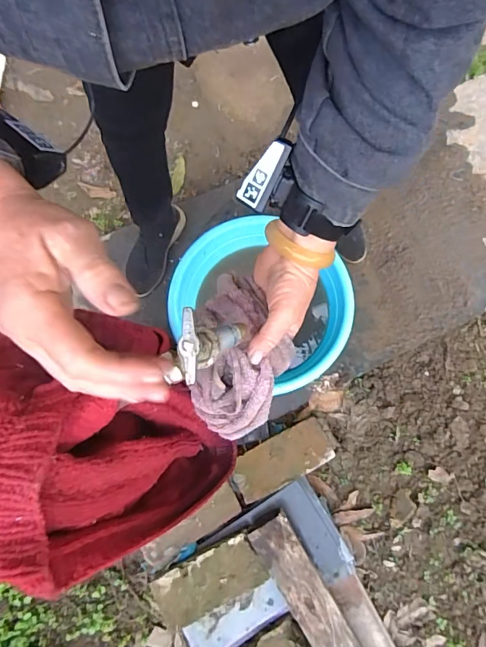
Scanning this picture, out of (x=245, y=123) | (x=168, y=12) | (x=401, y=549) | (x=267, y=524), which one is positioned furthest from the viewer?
(x=245, y=123)

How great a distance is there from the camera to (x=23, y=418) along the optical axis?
31.5 cm

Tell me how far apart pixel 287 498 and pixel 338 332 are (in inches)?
17.23

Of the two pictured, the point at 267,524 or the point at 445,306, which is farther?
the point at 445,306

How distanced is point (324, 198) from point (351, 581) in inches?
39.59

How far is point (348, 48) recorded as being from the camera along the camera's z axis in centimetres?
30.0

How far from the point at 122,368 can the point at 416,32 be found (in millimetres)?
278

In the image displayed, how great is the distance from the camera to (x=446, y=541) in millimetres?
1063

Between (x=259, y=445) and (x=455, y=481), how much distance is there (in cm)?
53.9

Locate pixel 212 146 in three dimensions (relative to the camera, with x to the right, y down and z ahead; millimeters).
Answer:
(-88, -555, 1322)

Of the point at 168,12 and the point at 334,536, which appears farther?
the point at 334,536

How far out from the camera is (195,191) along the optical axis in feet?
4.18

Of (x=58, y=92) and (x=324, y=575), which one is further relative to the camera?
(x=58, y=92)

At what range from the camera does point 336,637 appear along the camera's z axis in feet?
3.13

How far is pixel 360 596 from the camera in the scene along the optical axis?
3.355 ft

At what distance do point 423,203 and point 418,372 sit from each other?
1.642 ft

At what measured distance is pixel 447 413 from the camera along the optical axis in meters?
1.10

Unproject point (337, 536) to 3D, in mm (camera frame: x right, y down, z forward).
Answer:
(234, 518, 1013)

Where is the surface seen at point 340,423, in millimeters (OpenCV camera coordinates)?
(265, 267, 1110)

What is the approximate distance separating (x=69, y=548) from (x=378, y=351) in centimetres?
93.1

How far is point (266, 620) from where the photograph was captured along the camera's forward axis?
1.02 m

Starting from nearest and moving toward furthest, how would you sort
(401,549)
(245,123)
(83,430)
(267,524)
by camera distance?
(83,430)
(267,524)
(401,549)
(245,123)

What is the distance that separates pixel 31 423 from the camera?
31.5 centimetres
